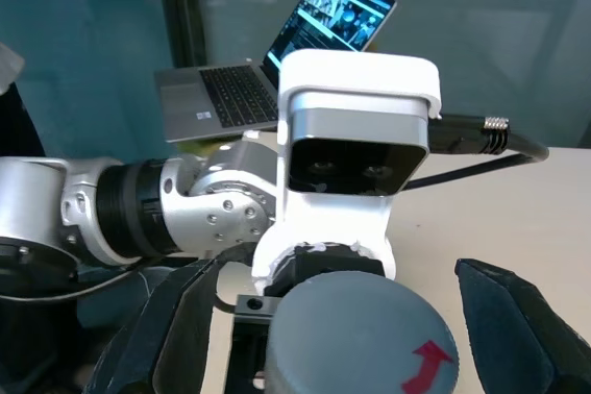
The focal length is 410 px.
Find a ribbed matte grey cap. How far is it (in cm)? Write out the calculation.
Position in the image: (358, 349)
Endpoints: (266, 360), (458, 360)
Size in the image = 458 − 266 = 192 px
Real size ≈ 4.8 cm
Distance from the camera = focal length × real size ÷ size in the image = 410 × 4.8 ÷ 192 = 10.2 cm
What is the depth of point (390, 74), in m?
0.12
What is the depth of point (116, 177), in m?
0.23
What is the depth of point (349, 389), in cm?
9.4
